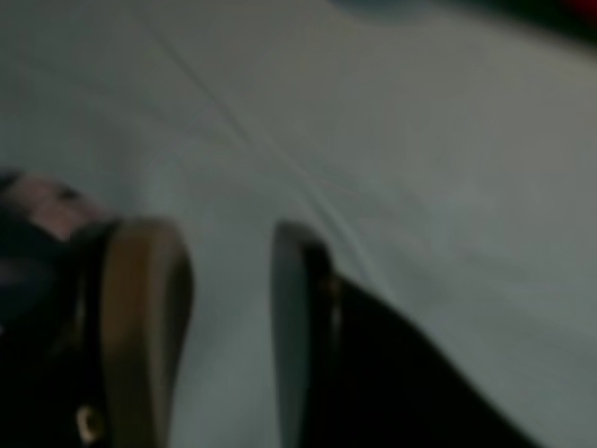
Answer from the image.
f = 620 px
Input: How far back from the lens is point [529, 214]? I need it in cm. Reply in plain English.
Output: Point [529, 214] appears at a camera distance of 31.8cm.
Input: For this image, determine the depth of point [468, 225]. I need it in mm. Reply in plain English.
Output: Point [468, 225] is at a depth of 310mm.
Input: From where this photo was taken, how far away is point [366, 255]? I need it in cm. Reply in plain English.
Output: The z-distance from the camera to point [366, 255] is 29.4cm.
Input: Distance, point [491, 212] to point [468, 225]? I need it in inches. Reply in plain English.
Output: Point [468, 225] lies at a distance from point [491, 212] of about 0.6in.
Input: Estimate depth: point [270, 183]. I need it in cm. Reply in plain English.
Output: In camera coordinates, point [270, 183] has a depth of 30.9cm.
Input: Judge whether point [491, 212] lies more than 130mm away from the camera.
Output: Yep.
